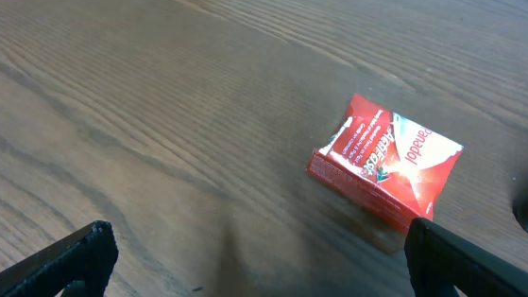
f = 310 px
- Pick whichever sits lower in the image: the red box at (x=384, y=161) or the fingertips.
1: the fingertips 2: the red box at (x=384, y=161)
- 1
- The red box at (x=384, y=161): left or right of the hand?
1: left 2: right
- 2
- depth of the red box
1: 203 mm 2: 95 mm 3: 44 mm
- 1
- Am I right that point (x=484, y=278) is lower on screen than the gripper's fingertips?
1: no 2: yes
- 2
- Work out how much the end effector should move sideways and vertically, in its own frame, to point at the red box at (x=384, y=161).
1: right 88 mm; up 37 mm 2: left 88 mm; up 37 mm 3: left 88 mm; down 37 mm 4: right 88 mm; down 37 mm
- 4
